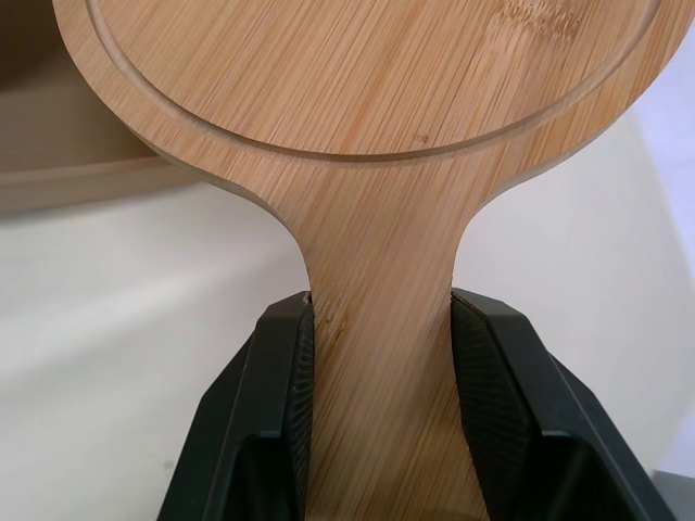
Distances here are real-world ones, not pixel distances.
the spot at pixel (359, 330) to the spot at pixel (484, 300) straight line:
0.03 meters
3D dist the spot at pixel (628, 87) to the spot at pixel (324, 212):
0.08 meters
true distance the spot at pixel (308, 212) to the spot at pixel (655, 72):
0.09 meters
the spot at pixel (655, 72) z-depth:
0.10 meters
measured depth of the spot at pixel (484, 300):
0.09 meters
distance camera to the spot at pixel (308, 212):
0.10 meters
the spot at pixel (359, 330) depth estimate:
0.09 meters
